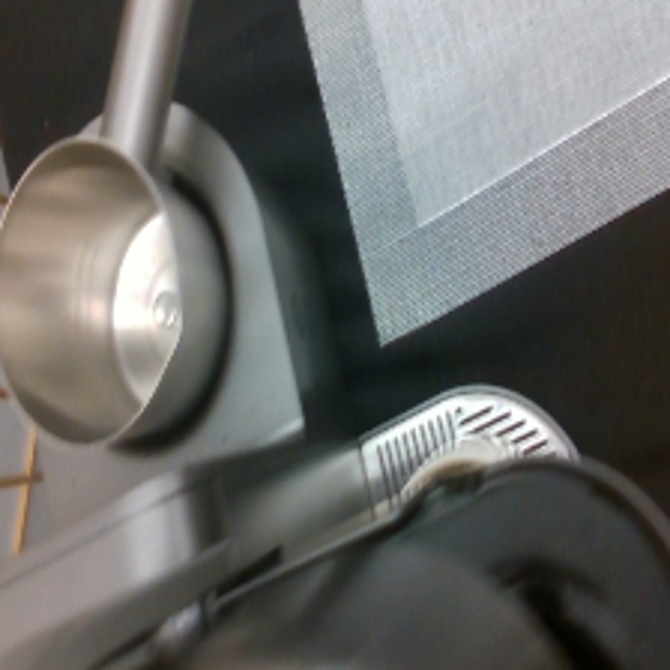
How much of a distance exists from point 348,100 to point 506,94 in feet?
0.342

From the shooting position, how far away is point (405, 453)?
45.5cm

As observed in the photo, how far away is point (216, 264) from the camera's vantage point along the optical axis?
1.197 feet

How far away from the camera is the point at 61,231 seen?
358 millimetres

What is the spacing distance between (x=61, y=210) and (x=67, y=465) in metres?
0.088

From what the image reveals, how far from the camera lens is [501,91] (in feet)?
1.557

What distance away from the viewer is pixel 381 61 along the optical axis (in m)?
0.493

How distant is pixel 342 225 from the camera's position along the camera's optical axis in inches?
19.39

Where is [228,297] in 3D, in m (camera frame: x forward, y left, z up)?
(0.364, 0.058, 0.013)

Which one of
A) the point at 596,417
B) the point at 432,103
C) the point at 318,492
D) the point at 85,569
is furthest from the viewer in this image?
the point at 432,103

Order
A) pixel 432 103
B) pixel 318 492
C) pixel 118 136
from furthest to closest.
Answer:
pixel 432 103, pixel 318 492, pixel 118 136

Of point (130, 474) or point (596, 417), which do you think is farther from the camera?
point (596, 417)

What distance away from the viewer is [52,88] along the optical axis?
0.546m

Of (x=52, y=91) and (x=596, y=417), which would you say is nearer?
(x=596, y=417)

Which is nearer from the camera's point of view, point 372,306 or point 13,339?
point 13,339

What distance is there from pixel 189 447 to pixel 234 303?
0.052m

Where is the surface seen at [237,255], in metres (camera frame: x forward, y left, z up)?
(0.365, 0.054, 0.027)

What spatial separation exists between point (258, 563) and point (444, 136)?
0.273 meters

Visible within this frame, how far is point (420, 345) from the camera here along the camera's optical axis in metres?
0.476

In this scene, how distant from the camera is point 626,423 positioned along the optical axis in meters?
0.446

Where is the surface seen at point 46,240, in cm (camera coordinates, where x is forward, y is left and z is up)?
(35.3, 14.3, 3.0)

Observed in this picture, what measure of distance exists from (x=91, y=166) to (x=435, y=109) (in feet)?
0.755
